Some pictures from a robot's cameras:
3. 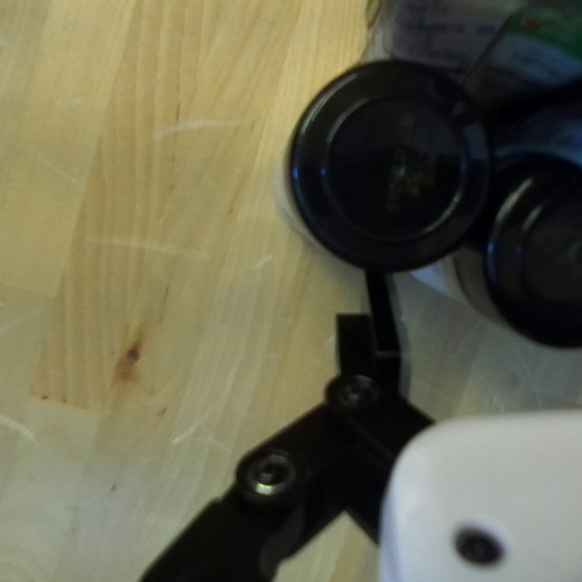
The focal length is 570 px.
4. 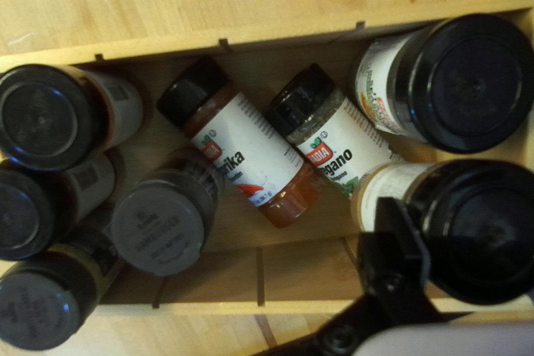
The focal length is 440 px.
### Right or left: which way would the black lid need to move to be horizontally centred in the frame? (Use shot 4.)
right

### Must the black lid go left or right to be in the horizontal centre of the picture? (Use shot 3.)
left

